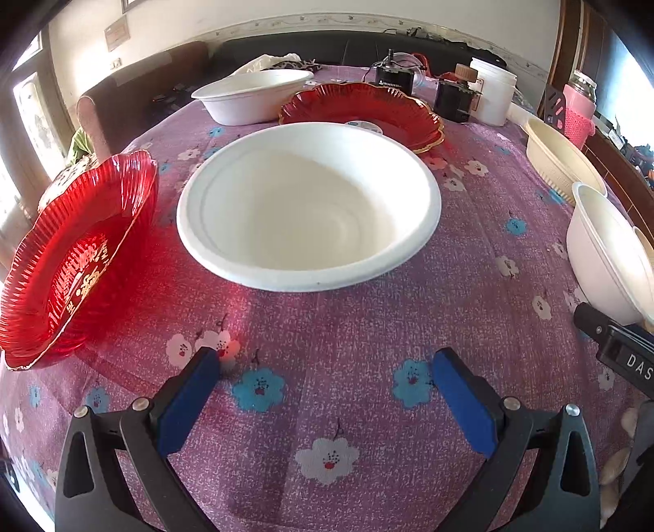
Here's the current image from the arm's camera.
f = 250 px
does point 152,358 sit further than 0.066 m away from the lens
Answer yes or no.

yes

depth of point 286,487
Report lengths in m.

approximately 0.078 m

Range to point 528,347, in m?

approximately 0.108 m

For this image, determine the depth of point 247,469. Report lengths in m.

approximately 0.081 m

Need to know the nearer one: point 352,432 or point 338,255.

point 352,432

